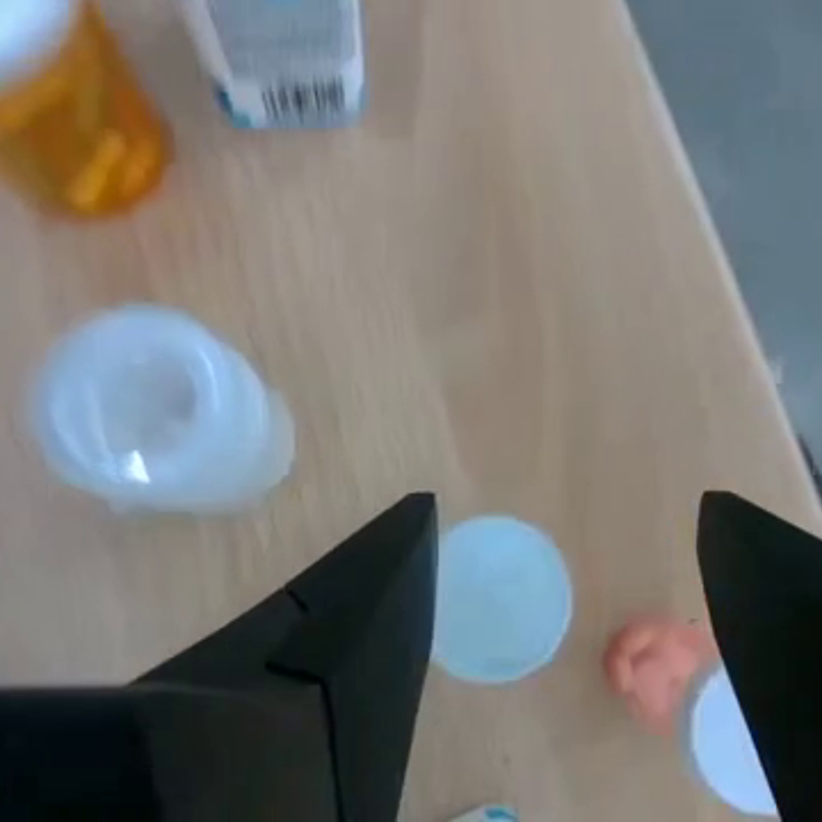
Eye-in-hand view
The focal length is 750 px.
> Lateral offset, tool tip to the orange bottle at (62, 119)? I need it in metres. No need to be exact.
0.10 metres to the left
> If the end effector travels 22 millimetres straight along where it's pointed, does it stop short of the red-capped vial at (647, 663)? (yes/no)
yes
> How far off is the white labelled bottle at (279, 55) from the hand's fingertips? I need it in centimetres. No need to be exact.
about 13 centimetres
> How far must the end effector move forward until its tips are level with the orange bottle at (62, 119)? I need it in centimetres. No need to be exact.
about 6 centimetres
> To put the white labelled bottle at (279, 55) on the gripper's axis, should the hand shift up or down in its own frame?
up
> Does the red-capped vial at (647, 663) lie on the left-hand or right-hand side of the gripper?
right
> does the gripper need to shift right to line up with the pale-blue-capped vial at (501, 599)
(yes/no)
no
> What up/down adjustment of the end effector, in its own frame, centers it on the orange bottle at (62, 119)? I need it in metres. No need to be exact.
0.06 metres up
